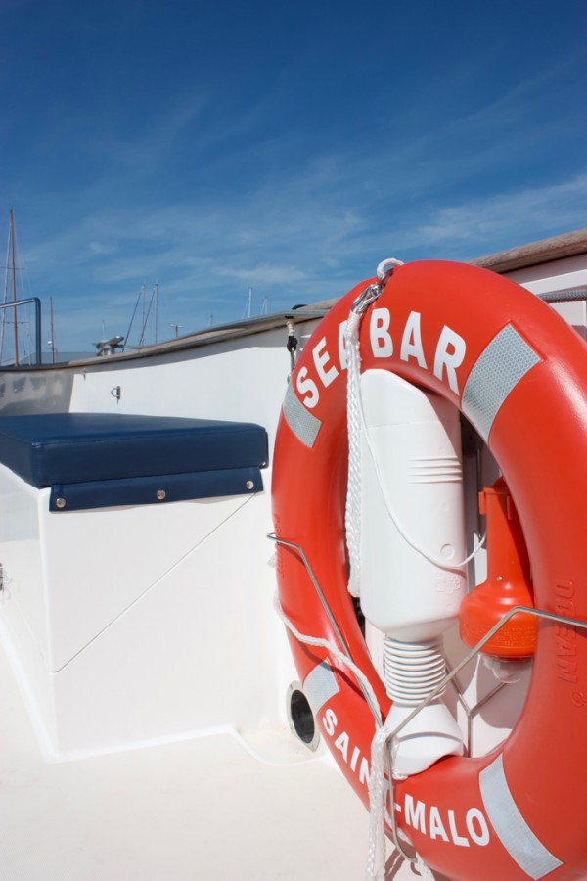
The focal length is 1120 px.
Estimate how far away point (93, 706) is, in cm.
181.9
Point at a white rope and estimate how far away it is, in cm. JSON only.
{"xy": [354, 452], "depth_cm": 148.6}
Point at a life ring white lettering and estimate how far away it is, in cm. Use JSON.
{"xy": [385, 350], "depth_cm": 141.7}
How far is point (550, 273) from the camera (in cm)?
145.9
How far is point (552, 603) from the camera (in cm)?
121.6
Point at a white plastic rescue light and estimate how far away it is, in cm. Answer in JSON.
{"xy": [413, 552], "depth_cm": 138.1}
